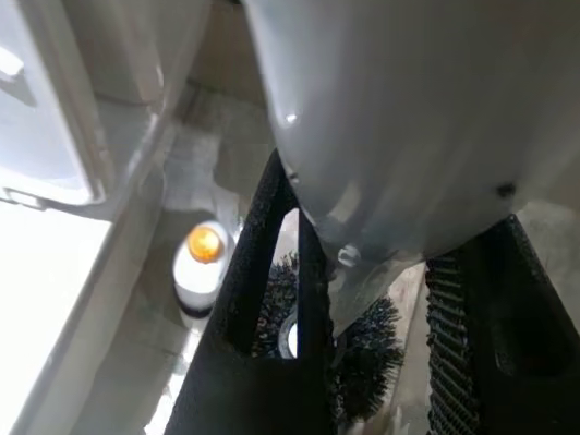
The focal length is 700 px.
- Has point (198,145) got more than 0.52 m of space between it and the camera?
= Yes
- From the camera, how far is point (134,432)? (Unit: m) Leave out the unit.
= 0.884
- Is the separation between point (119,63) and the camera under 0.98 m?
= Yes
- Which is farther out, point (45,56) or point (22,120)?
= point (22,120)
